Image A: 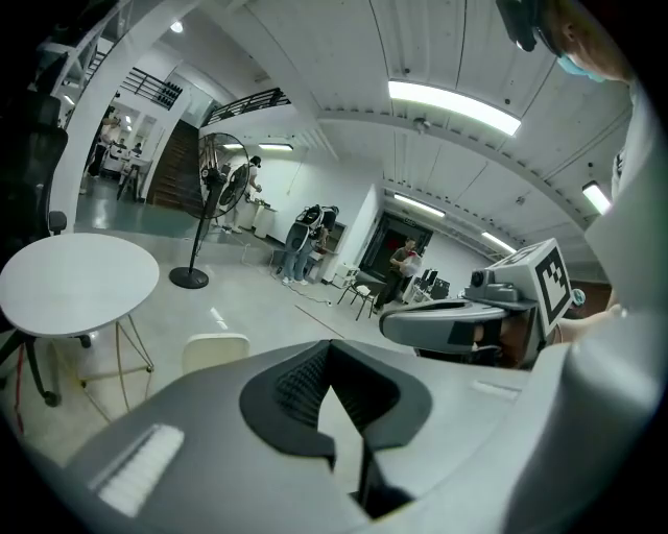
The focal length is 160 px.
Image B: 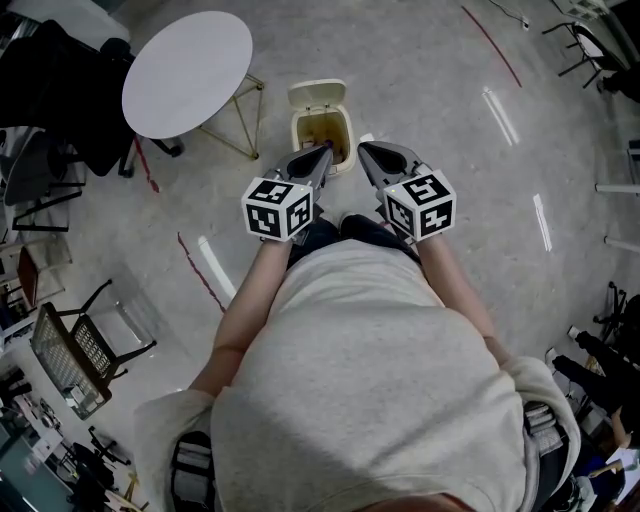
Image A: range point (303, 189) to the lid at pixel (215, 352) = 12.1 feet
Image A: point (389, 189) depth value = 11.1 feet
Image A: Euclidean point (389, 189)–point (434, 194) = 3.4 feet
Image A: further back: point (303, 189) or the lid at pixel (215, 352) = point (303, 189)
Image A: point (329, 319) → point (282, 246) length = 6.7 feet
